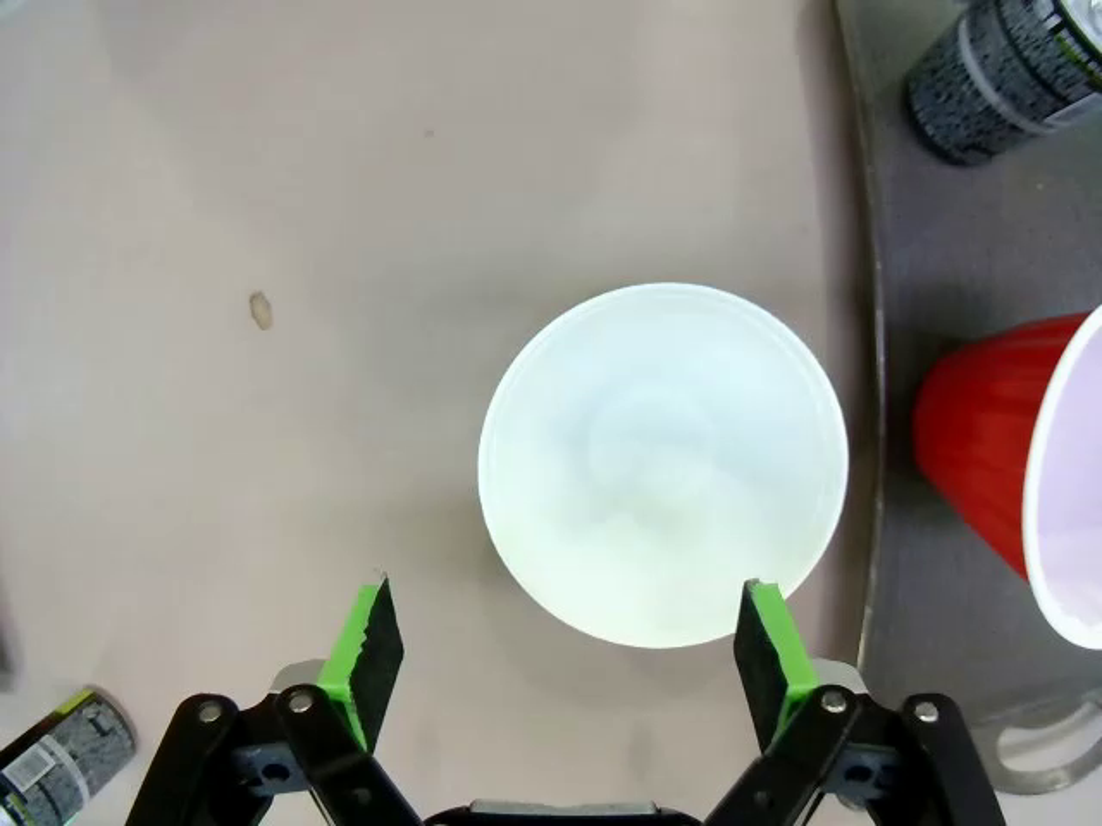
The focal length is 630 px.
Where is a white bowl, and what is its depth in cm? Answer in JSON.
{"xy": [663, 456], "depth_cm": 18.5}
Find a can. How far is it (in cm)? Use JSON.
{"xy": [81, 730], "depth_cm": 23.7}
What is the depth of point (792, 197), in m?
0.214
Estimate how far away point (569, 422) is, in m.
0.183
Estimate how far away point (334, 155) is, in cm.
22.3
